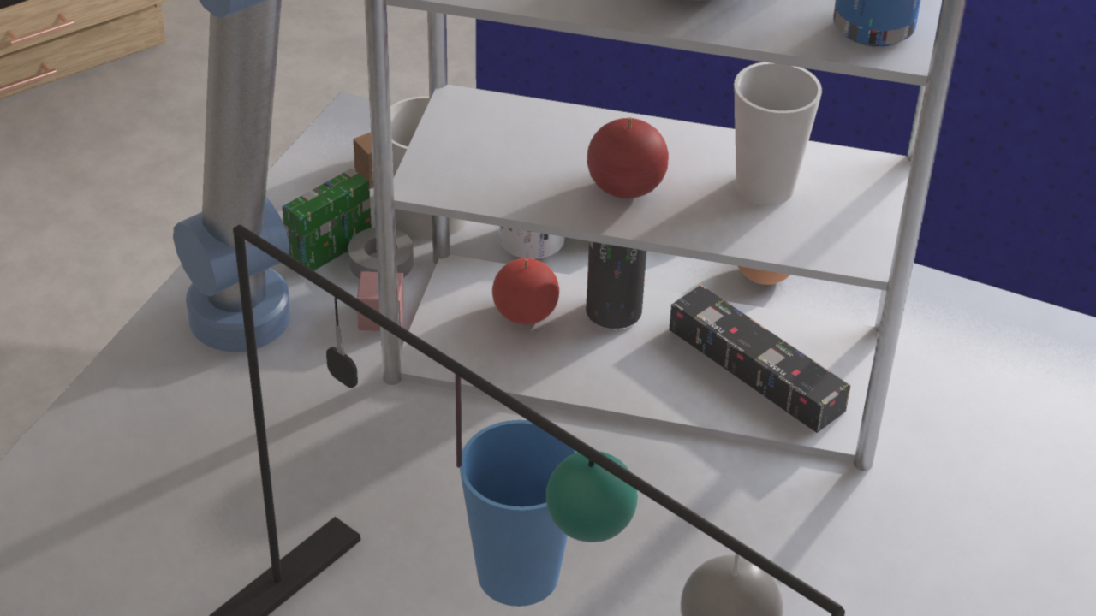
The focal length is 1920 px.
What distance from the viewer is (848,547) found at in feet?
5.288

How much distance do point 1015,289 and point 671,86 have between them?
0.480 m

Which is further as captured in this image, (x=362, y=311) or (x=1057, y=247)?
(x=1057, y=247)

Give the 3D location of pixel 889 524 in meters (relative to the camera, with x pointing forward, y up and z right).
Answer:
(1.632, -0.184, 0.290)

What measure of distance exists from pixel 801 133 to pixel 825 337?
293 mm

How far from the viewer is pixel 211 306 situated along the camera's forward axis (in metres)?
1.762

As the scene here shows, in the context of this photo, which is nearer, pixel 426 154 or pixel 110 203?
pixel 426 154

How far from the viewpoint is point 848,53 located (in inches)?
56.06

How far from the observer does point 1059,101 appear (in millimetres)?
2113

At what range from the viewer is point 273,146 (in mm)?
3258

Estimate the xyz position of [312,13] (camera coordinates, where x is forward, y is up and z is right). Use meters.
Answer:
(3.557, 0.547, -0.436)

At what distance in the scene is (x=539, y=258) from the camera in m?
1.869

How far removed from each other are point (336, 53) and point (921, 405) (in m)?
1.949

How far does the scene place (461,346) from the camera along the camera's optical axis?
1768 mm

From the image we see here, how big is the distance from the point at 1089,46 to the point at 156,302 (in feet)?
3.344

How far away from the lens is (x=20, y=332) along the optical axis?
2.907 m

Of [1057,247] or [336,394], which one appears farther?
[1057,247]
